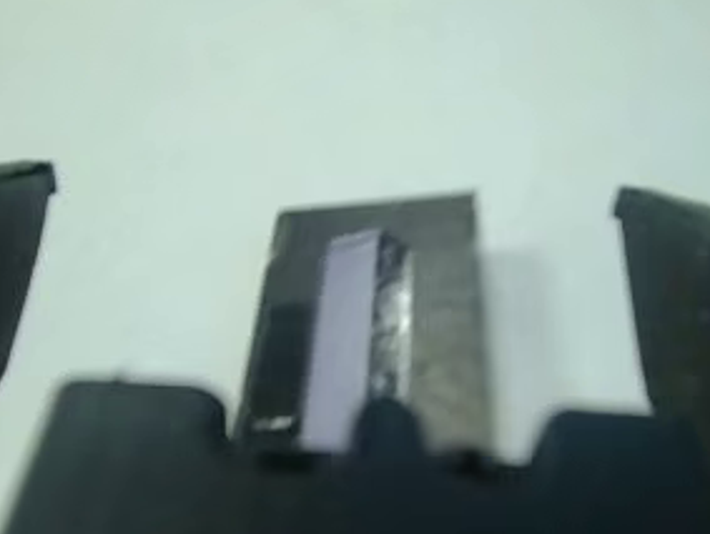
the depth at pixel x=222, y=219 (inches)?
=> 9.9 inches
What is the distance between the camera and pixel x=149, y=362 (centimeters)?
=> 21.9 centimeters
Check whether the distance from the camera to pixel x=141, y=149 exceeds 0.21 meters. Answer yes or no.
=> yes
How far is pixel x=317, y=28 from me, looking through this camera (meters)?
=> 0.314 meters
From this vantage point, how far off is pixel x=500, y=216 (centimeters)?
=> 22.0 centimeters
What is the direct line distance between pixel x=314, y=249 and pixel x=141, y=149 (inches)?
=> 5.0 inches
